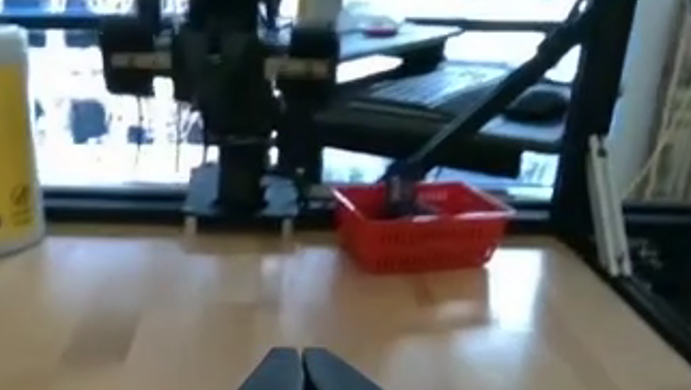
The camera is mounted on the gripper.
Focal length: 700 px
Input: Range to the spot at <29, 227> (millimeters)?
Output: 668
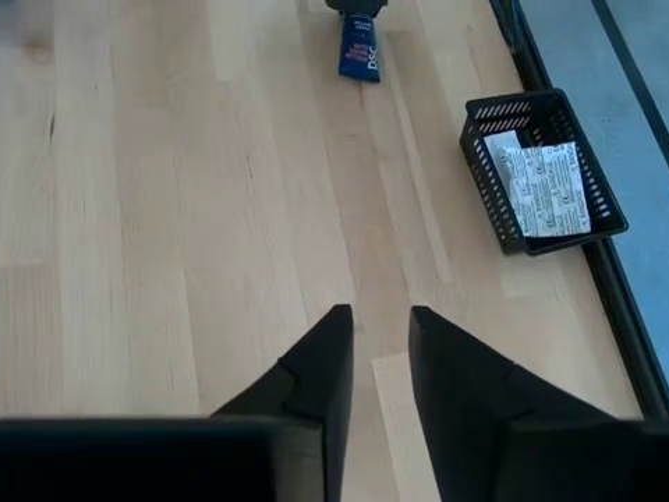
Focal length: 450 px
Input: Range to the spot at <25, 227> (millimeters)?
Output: 366
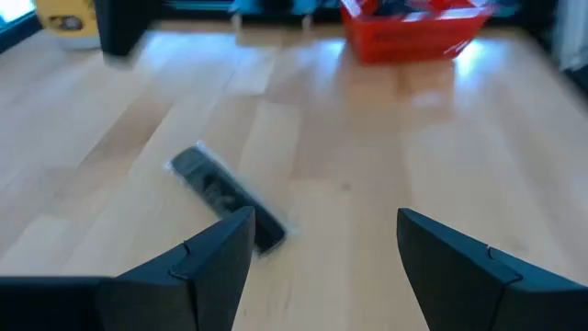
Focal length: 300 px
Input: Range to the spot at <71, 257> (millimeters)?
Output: 201
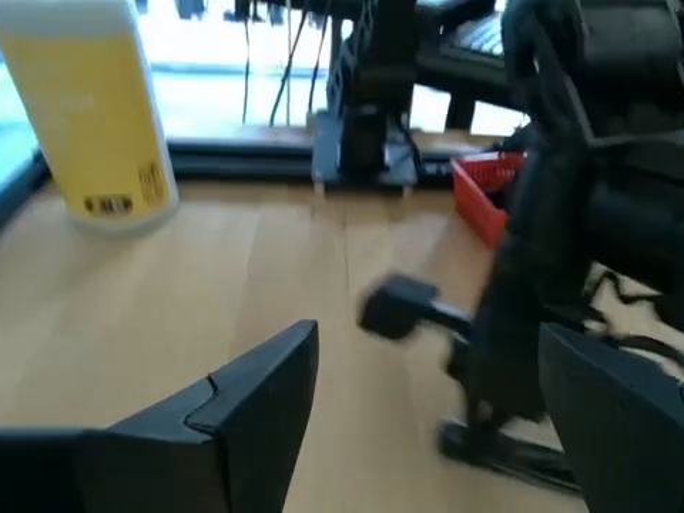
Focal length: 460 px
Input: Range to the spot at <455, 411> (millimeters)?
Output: 336
